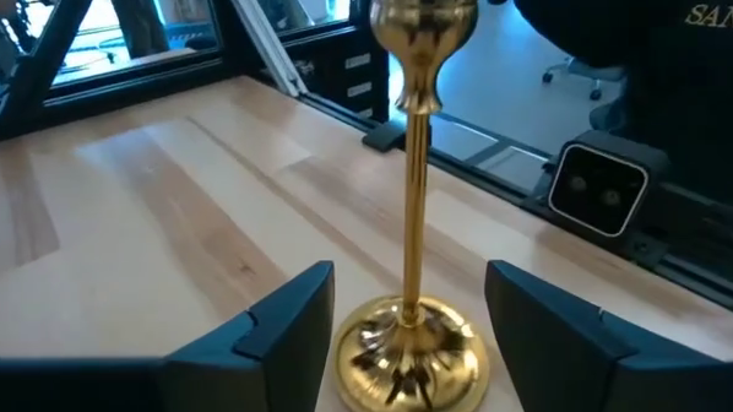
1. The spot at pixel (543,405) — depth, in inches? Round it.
Looks like 3 in.
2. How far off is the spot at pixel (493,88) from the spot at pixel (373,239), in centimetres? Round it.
I'd say 270 cm.
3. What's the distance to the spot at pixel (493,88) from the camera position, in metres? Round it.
2.67 m or so.
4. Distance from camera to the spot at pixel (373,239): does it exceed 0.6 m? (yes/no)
no
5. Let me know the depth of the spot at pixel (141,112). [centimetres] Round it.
The depth is 43 cm.
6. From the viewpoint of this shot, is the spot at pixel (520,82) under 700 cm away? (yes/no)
yes
